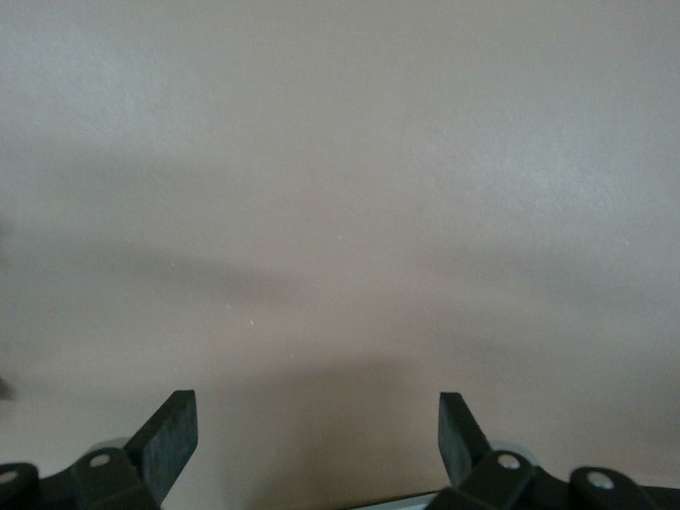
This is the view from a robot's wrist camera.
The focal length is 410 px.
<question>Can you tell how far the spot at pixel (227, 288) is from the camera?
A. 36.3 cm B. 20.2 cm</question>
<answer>A. 36.3 cm</answer>
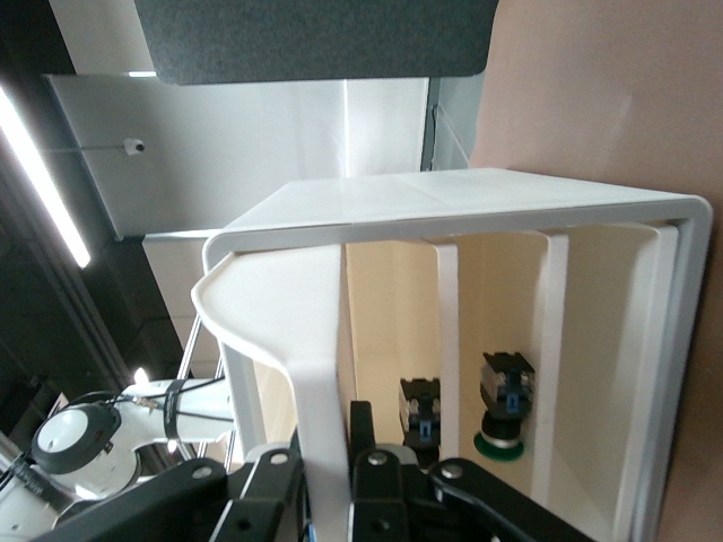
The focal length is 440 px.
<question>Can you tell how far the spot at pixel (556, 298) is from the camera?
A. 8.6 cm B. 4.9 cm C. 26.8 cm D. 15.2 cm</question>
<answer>C. 26.8 cm</answer>
